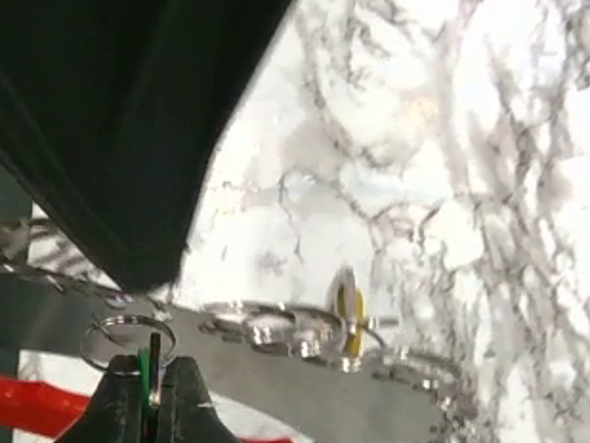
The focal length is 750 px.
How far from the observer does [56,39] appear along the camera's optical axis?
0.309 feet

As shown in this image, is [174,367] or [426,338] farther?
[426,338]

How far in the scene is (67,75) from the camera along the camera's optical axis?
10.0cm

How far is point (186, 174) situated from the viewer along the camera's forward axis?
13.0 centimetres

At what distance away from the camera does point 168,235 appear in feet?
0.439

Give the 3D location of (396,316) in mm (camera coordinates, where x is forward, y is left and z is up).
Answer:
(454, -59, -57)

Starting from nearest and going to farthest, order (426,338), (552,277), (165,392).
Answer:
(165,392) < (426,338) < (552,277)

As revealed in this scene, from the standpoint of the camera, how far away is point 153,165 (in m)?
0.122

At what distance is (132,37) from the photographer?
0.346 feet

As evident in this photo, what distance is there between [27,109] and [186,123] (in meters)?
0.033

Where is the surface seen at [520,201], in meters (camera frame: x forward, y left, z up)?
(0.498, -0.140, 0.011)

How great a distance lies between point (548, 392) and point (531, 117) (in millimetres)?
178

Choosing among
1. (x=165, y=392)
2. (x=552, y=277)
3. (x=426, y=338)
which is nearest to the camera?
(x=165, y=392)

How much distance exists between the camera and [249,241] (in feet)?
1.465

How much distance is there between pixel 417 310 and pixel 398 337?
0.021m

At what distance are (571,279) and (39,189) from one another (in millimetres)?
434

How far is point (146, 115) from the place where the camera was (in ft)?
0.377

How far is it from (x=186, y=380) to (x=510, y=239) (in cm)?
39.1

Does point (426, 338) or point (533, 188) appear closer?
point (426, 338)

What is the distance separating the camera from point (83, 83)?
0.103 metres

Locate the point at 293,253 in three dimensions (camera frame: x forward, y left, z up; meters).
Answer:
(0.451, 0.002, -0.019)

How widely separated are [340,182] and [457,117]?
0.093m

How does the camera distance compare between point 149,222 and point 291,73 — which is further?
point 291,73
